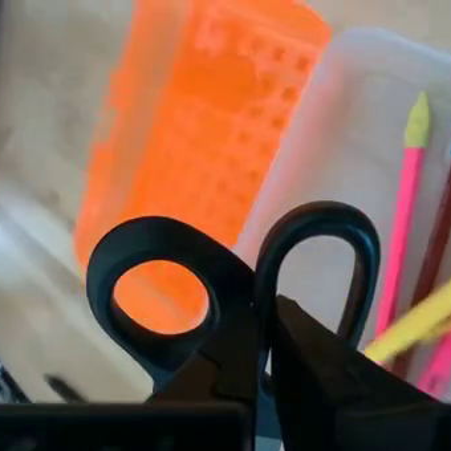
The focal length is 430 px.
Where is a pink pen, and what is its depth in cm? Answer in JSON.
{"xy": [418, 128], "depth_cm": 19.8}
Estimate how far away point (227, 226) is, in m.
0.272
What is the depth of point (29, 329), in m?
0.450
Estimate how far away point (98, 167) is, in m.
0.323
